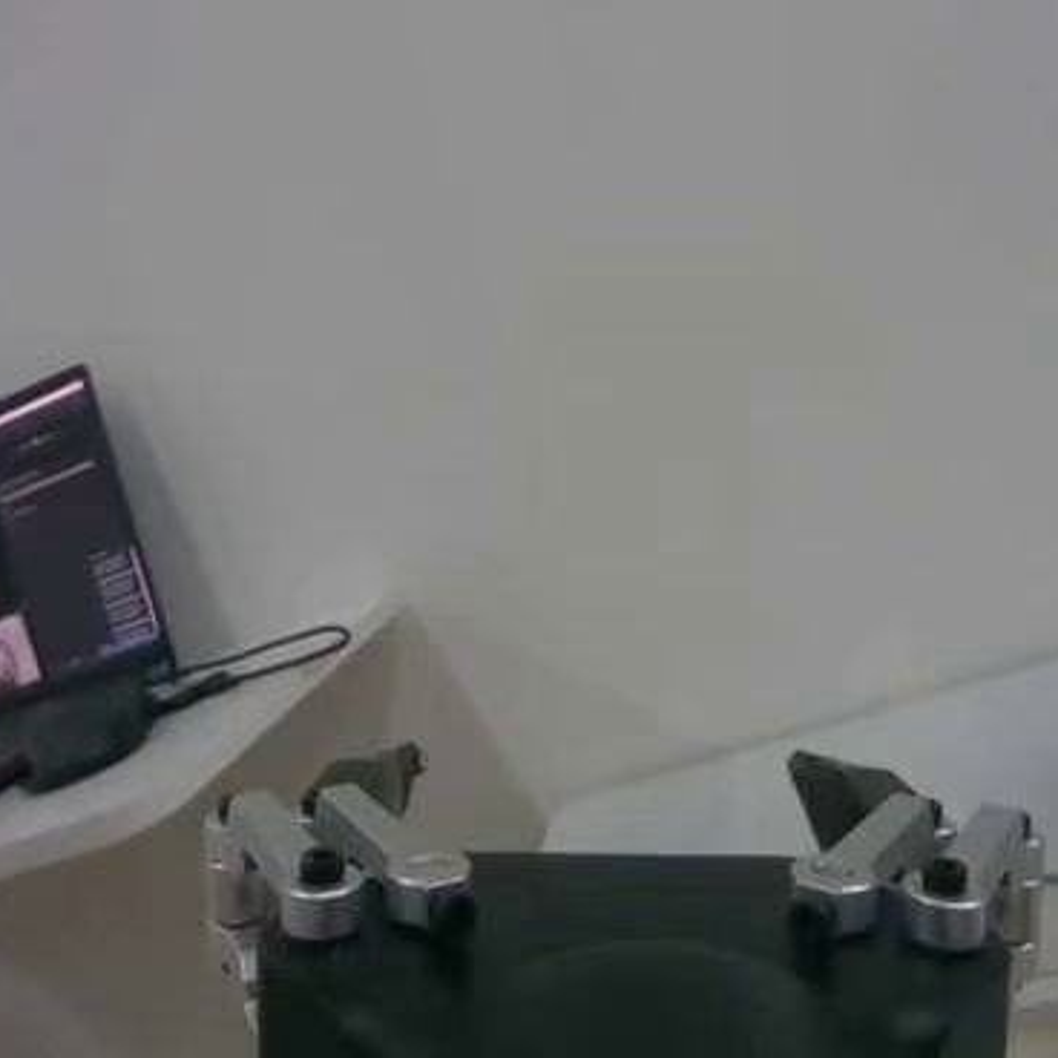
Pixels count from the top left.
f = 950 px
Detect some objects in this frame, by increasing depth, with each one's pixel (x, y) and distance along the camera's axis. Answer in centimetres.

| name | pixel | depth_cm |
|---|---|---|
| black power adapter | [79, 734] | 53.5 |
| black cable | [188, 685] | 64.8 |

